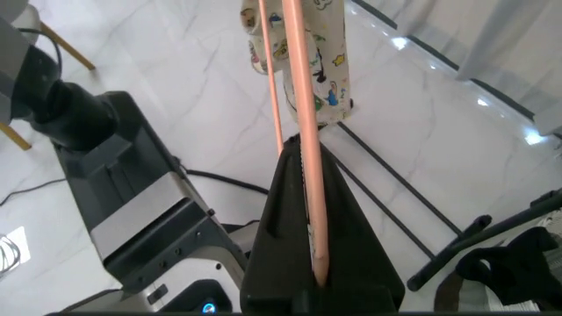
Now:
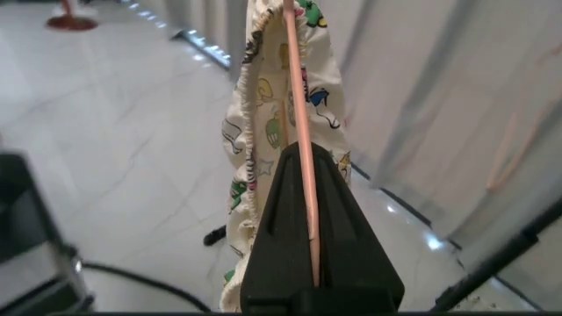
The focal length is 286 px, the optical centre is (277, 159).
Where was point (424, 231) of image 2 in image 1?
[523, 125]
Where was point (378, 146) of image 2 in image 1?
[474, 26]
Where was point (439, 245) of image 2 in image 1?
[541, 139]
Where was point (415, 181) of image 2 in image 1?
[520, 67]
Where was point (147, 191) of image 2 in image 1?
[225, 104]
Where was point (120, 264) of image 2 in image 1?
[215, 170]
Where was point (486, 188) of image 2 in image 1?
out of view
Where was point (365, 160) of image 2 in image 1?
[454, 46]
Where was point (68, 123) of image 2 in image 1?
[142, 44]
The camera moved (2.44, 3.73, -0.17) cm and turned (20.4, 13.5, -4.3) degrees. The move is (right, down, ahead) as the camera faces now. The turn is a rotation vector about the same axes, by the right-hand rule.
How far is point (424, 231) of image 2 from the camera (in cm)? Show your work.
Match in image 1: (523, 125)
Lens distortion: small
Without the rotation = (523, 125) rotated by (-20.4, -13.5, 4.3) degrees = (427, 240)
Parallax in y = 240 - 231 = 9 px, too small to triangulate
Depth ≈ 140.0 cm
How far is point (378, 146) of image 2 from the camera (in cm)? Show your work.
Match in image 1: (474, 26)
Lens distortion: small
Without the rotation = (474, 26) rotated by (-20.4, -13.5, 4.3) degrees = (380, 154)
Parallax in y = 154 - 146 = 8 px, too small to triangulate
Depth ≈ 152.8 cm
